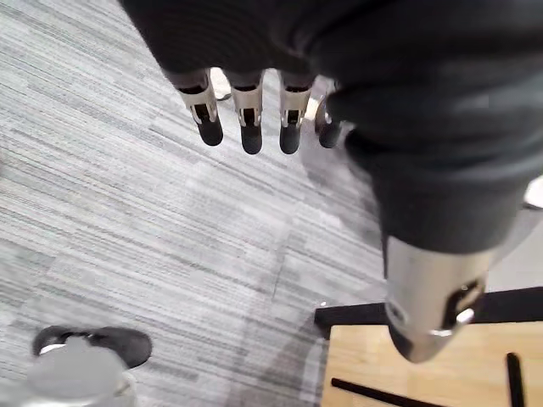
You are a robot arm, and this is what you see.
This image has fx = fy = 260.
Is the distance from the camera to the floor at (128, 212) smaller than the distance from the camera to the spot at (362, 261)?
Yes.

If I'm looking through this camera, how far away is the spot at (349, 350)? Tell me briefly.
The range from the camera to the spot at (349, 350) is 51.3 cm.

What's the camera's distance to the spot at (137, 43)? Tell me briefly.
In this image, the depth of the spot at (137, 43) is roughly 77.2 cm.

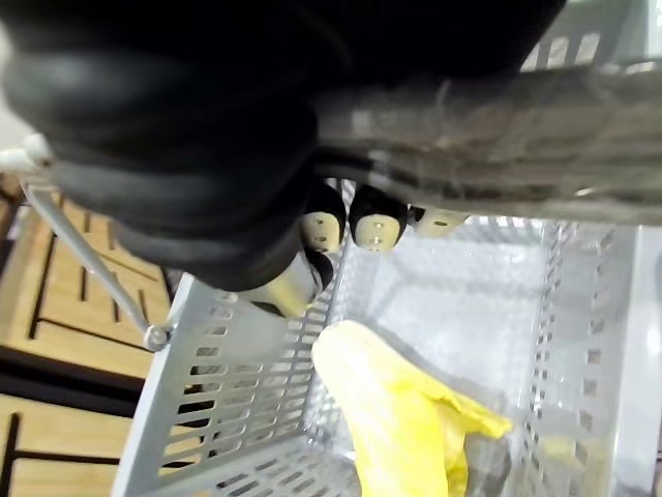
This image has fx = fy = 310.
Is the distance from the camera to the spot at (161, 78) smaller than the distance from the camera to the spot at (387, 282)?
Yes.

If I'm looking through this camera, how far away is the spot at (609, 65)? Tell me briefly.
The range from the camera to the spot at (609, 65) is 4.9 cm.

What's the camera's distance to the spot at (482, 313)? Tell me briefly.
In this image, the depth of the spot at (482, 313) is roughly 29.4 cm.

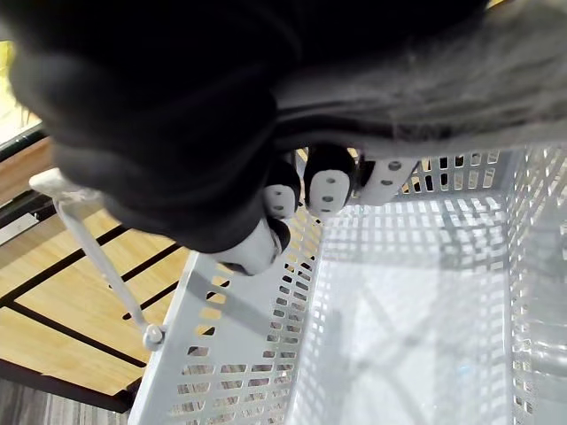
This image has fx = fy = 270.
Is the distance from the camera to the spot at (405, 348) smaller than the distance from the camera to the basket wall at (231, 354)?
No.

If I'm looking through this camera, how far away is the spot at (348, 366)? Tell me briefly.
The range from the camera to the spot at (348, 366) is 28.8 cm.

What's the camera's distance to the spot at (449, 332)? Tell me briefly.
In this image, the depth of the spot at (449, 332) is roughly 26.3 cm.

